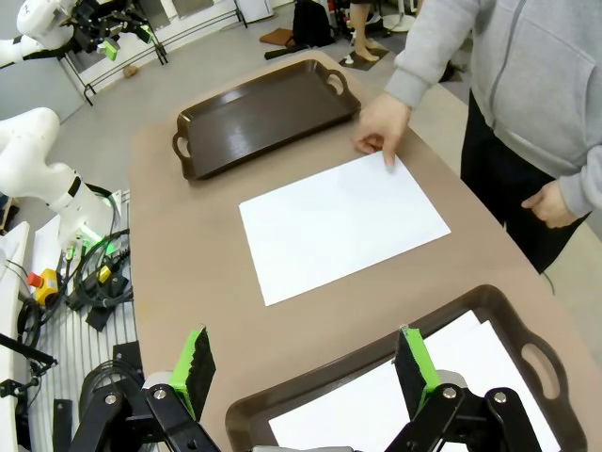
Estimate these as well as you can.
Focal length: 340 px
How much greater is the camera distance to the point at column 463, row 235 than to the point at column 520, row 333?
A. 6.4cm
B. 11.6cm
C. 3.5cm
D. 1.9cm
B. 11.6cm
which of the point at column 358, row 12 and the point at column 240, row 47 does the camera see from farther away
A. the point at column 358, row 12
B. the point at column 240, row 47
B. the point at column 240, row 47
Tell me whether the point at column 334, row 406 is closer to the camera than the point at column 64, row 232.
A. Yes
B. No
A. Yes
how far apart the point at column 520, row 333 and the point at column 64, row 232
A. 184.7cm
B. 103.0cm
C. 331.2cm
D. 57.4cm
B. 103.0cm
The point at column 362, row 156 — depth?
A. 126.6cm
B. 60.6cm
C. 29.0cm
B. 60.6cm
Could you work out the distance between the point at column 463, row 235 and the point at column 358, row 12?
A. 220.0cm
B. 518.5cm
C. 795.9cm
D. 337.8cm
A. 220.0cm
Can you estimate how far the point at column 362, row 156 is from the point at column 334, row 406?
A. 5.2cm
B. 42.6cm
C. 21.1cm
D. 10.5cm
B. 42.6cm
